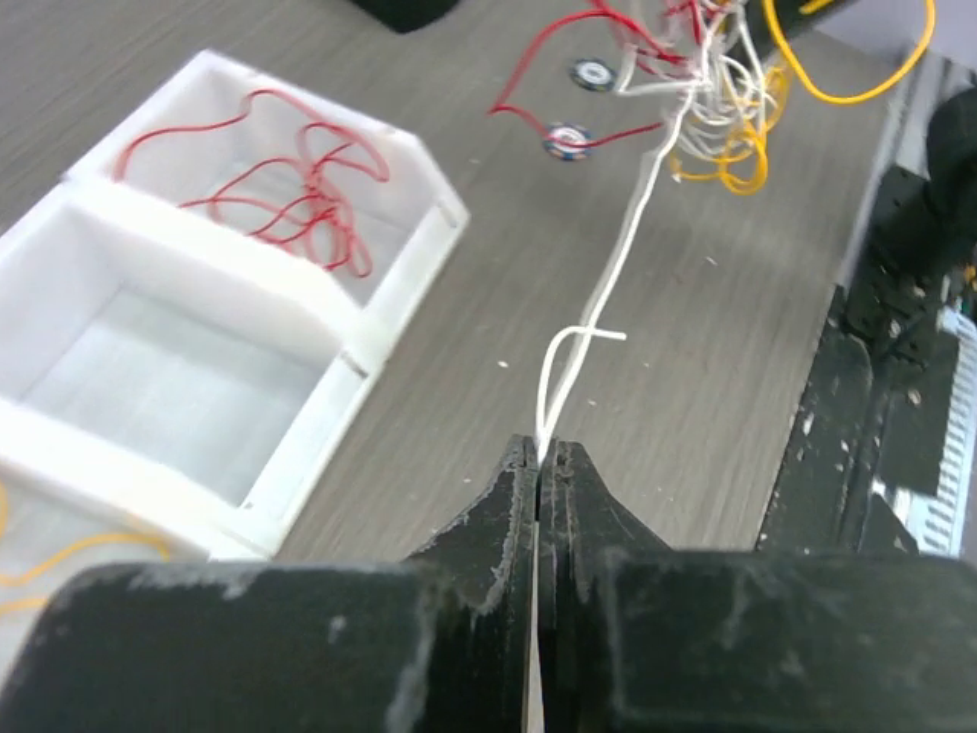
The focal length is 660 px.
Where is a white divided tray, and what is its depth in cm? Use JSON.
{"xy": [135, 365], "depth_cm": 37.6}
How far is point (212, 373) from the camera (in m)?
0.383
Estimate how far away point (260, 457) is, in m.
0.367
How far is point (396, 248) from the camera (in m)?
0.446
